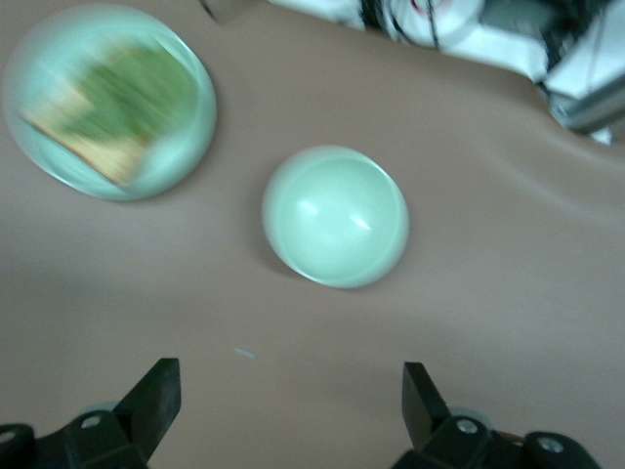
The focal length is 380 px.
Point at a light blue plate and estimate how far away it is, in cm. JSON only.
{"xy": [81, 33], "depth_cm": 41.2}
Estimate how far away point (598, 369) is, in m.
0.442
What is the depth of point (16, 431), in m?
0.103
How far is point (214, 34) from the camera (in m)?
0.438
